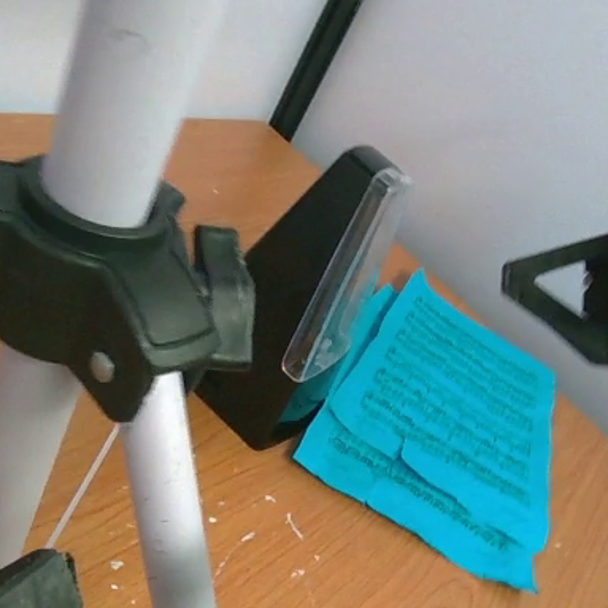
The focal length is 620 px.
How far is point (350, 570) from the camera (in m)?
0.401
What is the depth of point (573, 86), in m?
0.670
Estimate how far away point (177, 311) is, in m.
0.111
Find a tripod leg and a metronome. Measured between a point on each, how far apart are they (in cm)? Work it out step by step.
Tripod leg: pixel (159, 453), depth ≈ 11.9 cm
Metronome: pixel (315, 264), depth ≈ 37.6 cm
Gap in the image plane ≈ 7.9 cm
Depth gap = 37.6 - 11.9 = 25.7 cm
Straight-line distance = √(gap in the image plane² + depth gap²) = √(7.9² + 25.7²) = 26.9 cm
